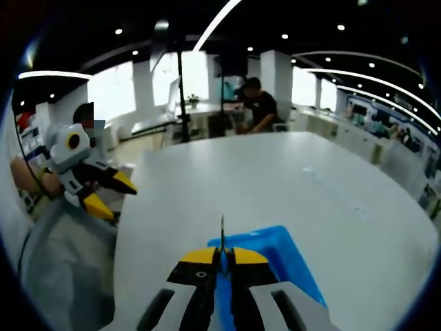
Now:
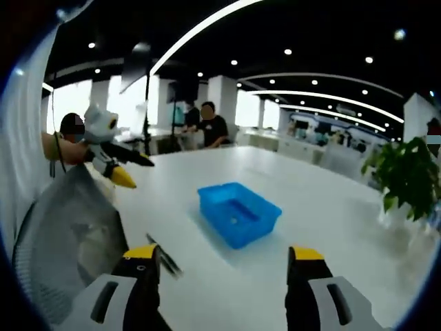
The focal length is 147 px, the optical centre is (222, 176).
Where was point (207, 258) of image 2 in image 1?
out of view
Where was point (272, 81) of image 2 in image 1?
[328, 59]
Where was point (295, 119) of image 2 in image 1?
[354, 103]
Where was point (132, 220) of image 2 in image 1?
[126, 256]
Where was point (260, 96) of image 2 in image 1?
[316, 74]
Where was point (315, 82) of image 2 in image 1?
[373, 65]
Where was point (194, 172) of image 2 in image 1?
[231, 176]
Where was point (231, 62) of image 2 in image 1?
[282, 36]
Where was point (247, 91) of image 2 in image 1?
[302, 68]
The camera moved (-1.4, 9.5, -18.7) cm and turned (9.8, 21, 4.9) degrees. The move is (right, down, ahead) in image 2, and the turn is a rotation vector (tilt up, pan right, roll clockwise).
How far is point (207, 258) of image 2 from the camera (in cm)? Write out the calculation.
Same point in image 1: out of view, so can't triangulate
Depth by eye ~ 22.7 cm
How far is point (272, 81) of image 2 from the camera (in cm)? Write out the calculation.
Same point in image 1: (328, 59)
Lens distortion: too large to triangulate
Depth by eye ~ 384.0 cm
